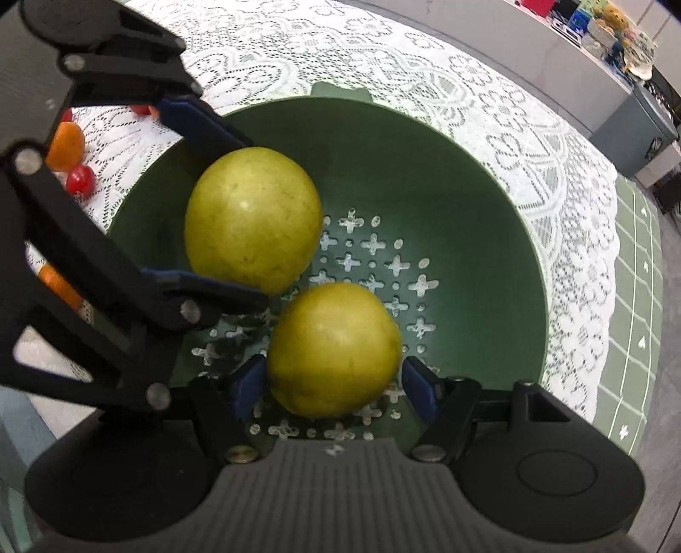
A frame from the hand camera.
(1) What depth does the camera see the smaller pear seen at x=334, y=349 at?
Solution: Looking through the camera, the smaller pear seen at x=334, y=349 is about 0.116 metres away.
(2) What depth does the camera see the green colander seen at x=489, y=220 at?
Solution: Looking through the camera, the green colander seen at x=489, y=220 is about 0.143 metres away.
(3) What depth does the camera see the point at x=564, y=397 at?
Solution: Looking through the camera, the point at x=564, y=397 is about 0.190 metres away.
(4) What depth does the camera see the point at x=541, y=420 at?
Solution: Looking through the camera, the point at x=541, y=420 is about 0.069 metres away.
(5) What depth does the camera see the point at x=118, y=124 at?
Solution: Looking through the camera, the point at x=118, y=124 is about 0.225 metres away.
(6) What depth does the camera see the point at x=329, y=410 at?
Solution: Looking through the camera, the point at x=329, y=410 is about 0.116 metres away.
